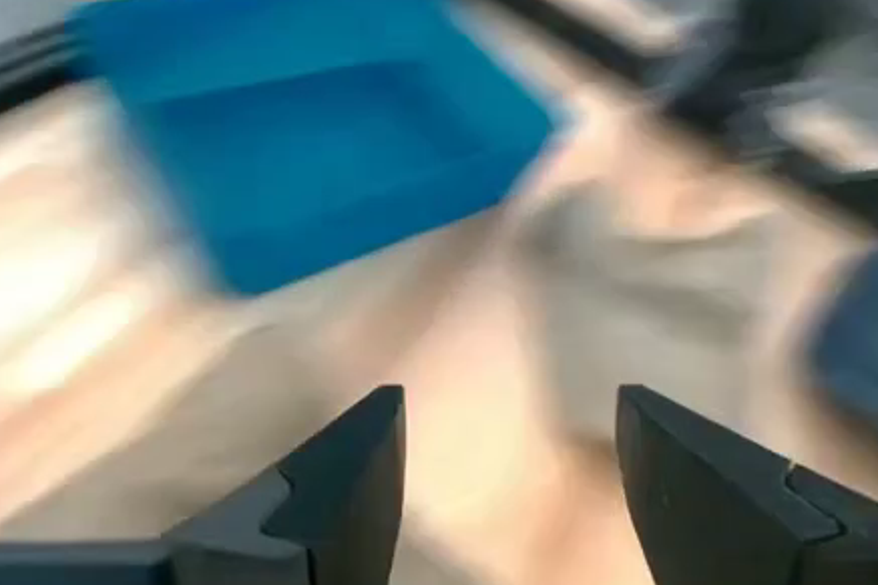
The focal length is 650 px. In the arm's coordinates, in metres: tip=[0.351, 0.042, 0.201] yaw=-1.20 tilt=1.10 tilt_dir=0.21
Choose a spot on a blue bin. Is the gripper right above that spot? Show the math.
Blue bin: at (310, 119)
Where the gripper would land: below the picture
Offset right in the picture: about -0.058 m
Offset up in the picture: about 0.341 m
Picture right, in the arm's axes = (cos(yaw), sin(yaw)) = (cos(-1.20), sin(-1.20)) = (0.362, -0.932)
Picture up, in the arm's axes = (-sin(yaw), cos(yaw)) = (0.932, 0.362)
Move = offset right * picture right + offset up * picture up = -0.058 * (0.362, -0.932) + 0.341 * (0.932, 0.362) = (0.297, 0.177) m
Goal = tip + move = (0.351, 0.042) + (0.297, 0.177) = (0.648, 0.219) m
Length of the move = sqrt(0.297^2 + 0.177^2) = 0.346 m
Lined up (within 0.02 m)? 0.346 >= 0.02, so no
